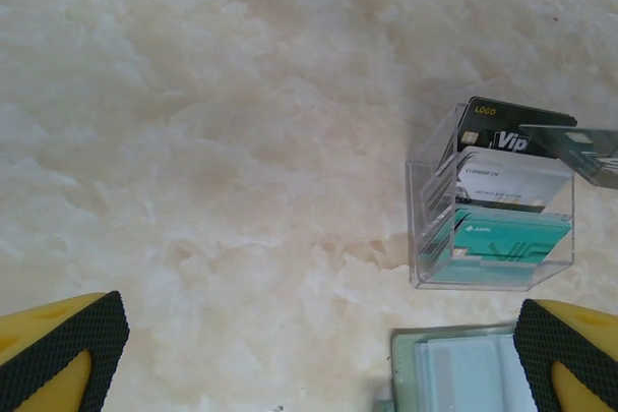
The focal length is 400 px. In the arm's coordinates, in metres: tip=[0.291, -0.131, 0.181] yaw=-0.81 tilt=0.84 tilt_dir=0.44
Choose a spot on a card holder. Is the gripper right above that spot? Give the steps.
Card holder: at (520, 244)
Going straight down, the gripper lands at: (227, 309)
Offset right in the image: about 0.191 m
Offset up in the image: about 0.044 m
Image right, in the arm's axes = (cos(yaw), sin(yaw)) = (cos(-0.81), sin(-0.81)) = (0.689, -0.724)
Image up, in the arm's axes = (-sin(yaw), cos(yaw)) = (0.724, 0.689)
Move = offset right * image right + offset up * image up = 0.191 * (0.689, -0.724) + 0.044 * (0.724, 0.689) = (0.163, -0.108) m
Goal = tip + move = (0.291, -0.131) + (0.163, -0.108) = (0.454, -0.239) m
Length of the move = sqrt(0.163^2 + (-0.108)^2) = 0.196 m
Lined up (within 0.02 m)? 0.196 >= 0.02, so no
